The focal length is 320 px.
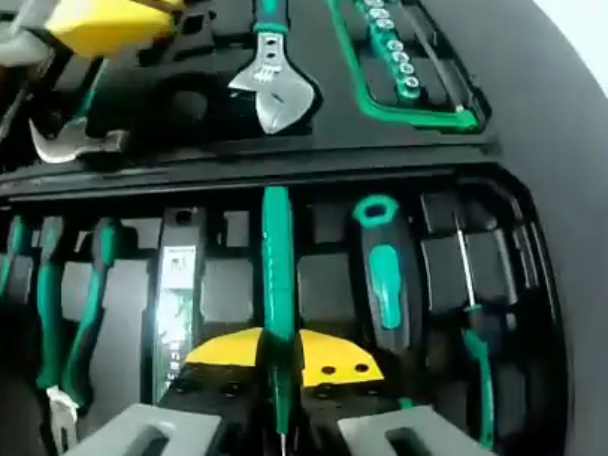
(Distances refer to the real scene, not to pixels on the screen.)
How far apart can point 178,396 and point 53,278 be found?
0.125 m

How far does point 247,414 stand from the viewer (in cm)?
6.3

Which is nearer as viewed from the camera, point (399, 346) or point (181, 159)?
point (399, 346)

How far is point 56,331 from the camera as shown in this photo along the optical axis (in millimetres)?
121

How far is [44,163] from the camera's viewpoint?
0.511 feet

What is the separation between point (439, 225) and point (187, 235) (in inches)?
4.71

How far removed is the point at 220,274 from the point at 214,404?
0.073 m

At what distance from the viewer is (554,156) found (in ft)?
0.550

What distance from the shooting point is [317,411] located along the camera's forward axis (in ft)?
0.228

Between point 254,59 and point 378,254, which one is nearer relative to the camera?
point 378,254

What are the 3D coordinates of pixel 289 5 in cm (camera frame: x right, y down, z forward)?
(-1.0, -17.8, 20.8)

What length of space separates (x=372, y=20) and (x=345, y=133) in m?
0.122

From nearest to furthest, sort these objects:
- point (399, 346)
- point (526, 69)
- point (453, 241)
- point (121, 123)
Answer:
point (399, 346), point (453, 241), point (121, 123), point (526, 69)

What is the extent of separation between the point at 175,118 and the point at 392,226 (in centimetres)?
13.3

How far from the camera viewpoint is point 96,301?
12.7 centimetres

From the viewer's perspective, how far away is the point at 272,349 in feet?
0.370

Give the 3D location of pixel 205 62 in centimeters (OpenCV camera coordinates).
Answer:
(-6.6, -11.0, 18.3)

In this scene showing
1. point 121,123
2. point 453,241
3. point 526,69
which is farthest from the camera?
point 526,69

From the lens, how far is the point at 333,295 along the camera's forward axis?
128 millimetres

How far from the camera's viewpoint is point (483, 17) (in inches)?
9.55

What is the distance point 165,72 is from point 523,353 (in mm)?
269

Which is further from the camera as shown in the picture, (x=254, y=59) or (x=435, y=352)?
(x=254, y=59)

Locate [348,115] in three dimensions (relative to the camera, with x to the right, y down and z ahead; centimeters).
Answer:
(2.5, -6.0, 16.1)
